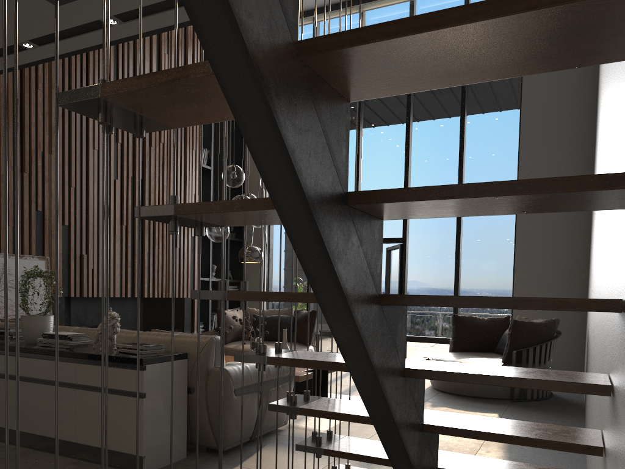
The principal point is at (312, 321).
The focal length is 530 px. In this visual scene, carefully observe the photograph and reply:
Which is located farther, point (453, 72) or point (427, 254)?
point (427, 254)

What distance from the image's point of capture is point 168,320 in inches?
321

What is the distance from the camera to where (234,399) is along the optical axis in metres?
3.50

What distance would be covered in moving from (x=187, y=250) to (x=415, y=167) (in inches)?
152

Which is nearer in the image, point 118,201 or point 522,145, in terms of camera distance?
point 118,201

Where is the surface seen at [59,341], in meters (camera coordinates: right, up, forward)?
(-1.71, -0.13, 3.61)

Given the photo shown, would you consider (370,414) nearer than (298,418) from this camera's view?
Yes

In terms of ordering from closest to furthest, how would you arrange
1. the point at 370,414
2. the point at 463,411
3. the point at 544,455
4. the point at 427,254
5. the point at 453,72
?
the point at 453,72, the point at 370,414, the point at 544,455, the point at 463,411, the point at 427,254

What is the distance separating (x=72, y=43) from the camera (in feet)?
11.0

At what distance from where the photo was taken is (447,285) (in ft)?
27.7

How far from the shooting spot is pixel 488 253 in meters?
8.15

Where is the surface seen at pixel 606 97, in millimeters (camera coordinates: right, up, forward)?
(1697, 1291, 3078)

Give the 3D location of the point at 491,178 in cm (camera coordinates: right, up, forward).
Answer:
(271, 217, 810)

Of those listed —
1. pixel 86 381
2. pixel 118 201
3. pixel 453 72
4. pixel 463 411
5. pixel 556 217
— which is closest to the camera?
pixel 453 72

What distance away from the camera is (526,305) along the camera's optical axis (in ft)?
4.07

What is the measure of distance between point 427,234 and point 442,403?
3.77m

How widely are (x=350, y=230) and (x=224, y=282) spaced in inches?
23.9

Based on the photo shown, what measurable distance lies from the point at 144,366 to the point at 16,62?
2.26 meters

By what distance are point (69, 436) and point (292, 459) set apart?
201 cm

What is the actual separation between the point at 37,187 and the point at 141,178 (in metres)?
1.62

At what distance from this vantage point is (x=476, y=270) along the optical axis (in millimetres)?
8239

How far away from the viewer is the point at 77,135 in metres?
6.34

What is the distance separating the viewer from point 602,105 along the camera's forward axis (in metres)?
4.01
